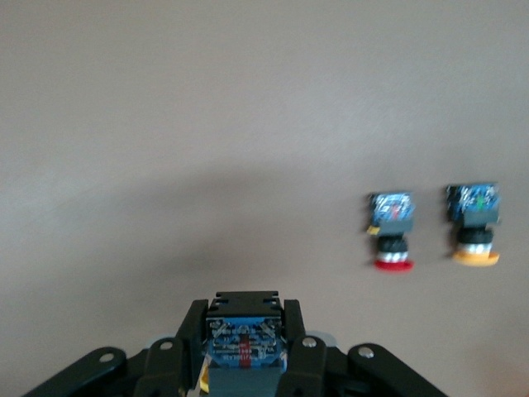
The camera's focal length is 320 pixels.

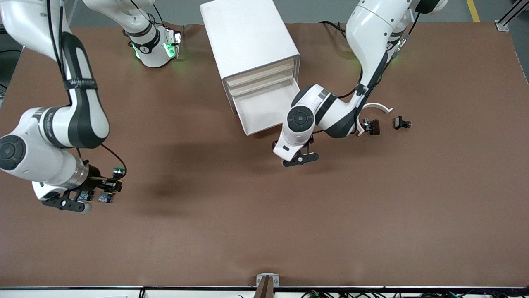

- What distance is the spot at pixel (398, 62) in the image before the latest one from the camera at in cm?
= 30.9
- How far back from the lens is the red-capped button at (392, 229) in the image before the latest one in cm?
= 30.1
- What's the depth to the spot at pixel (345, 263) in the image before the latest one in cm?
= 33.6
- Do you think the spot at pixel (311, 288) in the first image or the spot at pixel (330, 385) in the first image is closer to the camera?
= spot at pixel (330, 385) in the first image
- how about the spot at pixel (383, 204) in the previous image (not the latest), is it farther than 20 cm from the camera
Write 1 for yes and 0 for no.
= 1
